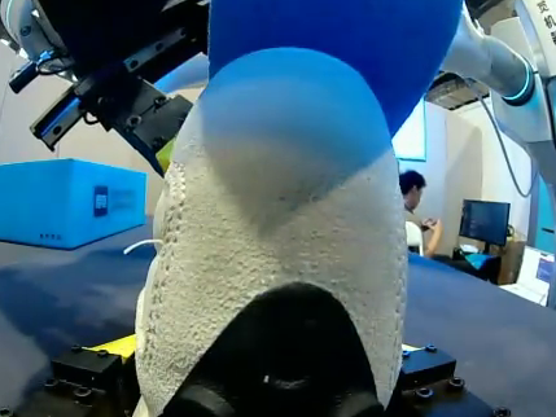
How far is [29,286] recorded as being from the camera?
17.4cm

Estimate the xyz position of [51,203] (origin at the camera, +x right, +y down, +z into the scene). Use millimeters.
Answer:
(-344, -15, 314)

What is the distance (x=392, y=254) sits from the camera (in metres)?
0.07

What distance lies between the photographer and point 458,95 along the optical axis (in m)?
3.42

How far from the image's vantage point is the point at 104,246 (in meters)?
0.38

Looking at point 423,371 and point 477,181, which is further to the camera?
point 477,181

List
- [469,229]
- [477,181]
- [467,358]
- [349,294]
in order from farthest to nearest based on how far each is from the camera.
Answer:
1. [477,181]
2. [469,229]
3. [467,358]
4. [349,294]

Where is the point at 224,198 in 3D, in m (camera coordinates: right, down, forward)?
(-0.013, -0.002, 0.066)

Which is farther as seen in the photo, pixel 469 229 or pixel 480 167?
pixel 480 167

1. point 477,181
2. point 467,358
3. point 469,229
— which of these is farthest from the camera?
point 477,181

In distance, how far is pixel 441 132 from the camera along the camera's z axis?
223.6cm

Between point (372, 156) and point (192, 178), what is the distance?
0.158ft

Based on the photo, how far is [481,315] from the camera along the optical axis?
0.21m

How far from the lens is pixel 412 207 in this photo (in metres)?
1.84

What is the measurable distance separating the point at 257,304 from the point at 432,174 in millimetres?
2609

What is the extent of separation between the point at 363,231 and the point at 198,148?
1.86 inches

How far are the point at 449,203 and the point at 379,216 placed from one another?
276.9 centimetres

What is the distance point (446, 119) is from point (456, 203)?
837 mm

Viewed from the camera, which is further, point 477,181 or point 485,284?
point 477,181

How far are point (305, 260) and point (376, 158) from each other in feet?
0.11

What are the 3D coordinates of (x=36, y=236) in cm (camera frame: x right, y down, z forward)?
(-38.4, 3.6, 31.2)

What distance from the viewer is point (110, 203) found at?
0.47 metres

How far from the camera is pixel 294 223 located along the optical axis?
6.5 cm
